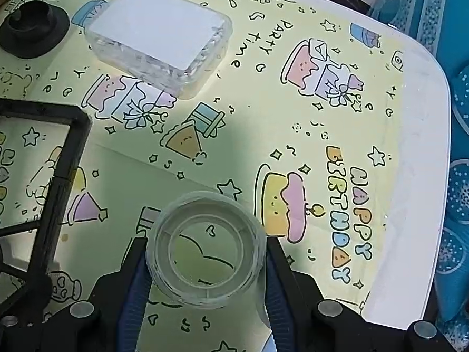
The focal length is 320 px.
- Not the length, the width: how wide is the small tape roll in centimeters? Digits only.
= 4.3
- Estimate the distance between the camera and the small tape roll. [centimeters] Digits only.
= 12.1
